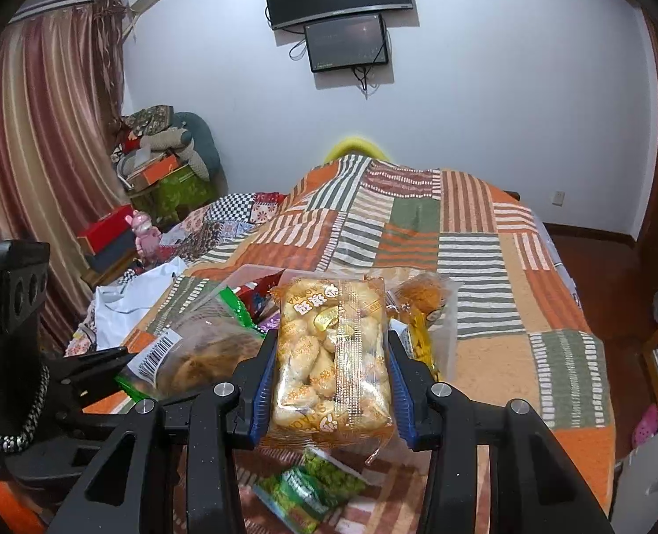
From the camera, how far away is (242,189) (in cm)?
174.4

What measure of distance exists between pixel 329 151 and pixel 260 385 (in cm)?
154.6

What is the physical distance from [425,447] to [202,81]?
1.951 m

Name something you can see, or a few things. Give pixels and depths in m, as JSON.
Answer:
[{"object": "small green sachet", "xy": [312, 491], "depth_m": 0.143}]

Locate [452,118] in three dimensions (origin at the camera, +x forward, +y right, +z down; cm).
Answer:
(115.9, 63.7, -77.6)

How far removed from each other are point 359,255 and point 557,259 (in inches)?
16.65

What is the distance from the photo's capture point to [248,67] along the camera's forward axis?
1.218m

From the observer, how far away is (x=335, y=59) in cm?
105.1

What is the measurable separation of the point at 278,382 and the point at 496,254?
18.28 inches

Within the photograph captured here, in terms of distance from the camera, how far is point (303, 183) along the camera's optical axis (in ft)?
2.651

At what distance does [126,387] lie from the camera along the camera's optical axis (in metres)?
0.115

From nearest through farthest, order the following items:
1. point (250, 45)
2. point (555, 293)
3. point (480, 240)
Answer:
point (555, 293)
point (480, 240)
point (250, 45)

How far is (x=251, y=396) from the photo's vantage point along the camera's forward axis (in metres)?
0.072

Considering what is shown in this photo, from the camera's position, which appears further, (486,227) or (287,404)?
(486,227)

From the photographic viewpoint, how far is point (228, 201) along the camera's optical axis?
104.8cm

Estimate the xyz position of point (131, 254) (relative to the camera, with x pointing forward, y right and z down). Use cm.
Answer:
(96.0, -86.4, -6.0)

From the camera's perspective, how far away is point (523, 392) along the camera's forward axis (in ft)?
0.589

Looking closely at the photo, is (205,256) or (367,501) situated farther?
(205,256)
